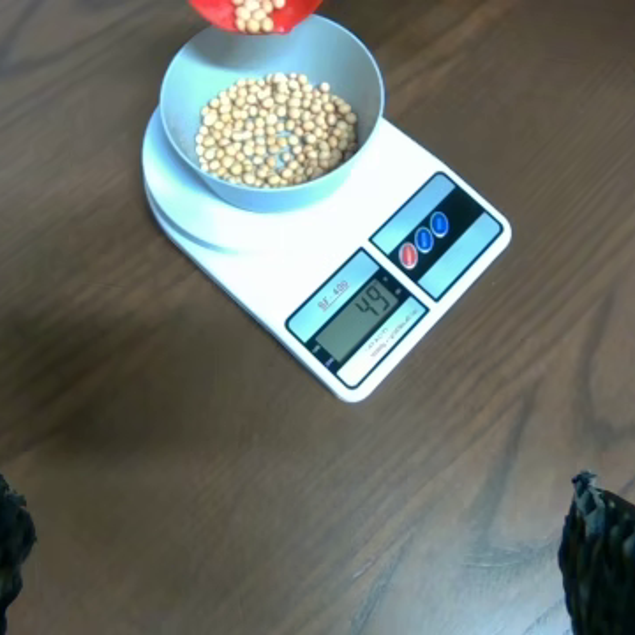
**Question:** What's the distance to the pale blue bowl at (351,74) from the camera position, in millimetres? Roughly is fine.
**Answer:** Approximately 331 millimetres.

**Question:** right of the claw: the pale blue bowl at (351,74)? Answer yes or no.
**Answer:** Yes.

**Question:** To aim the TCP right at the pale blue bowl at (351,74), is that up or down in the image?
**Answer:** Go up.

